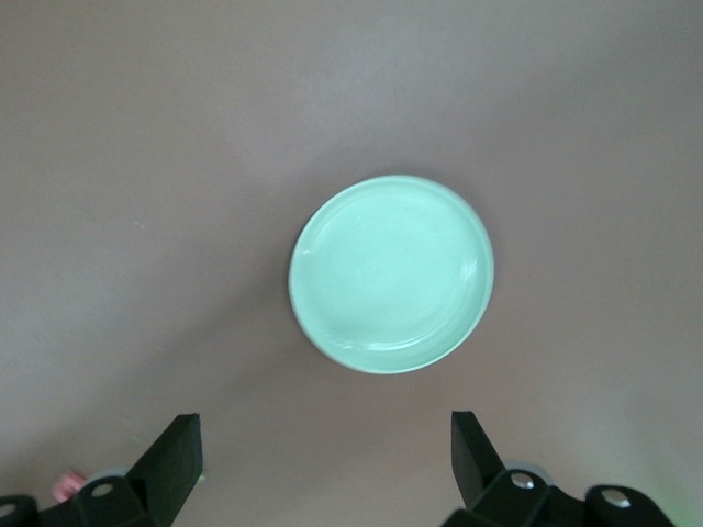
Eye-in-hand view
Q: sideways and vertical correction to aim the gripper at the green plate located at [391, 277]? Use a full sentence.
A: To aim the arm at the green plate, jog it 5.2 cm to the right and 1.6 cm up.
Q: What's the approach distance from the fingertips to the green plate? Use a full sentence.
A: The fingertips would draw even with the green plate after a forward move of 27.2 cm.
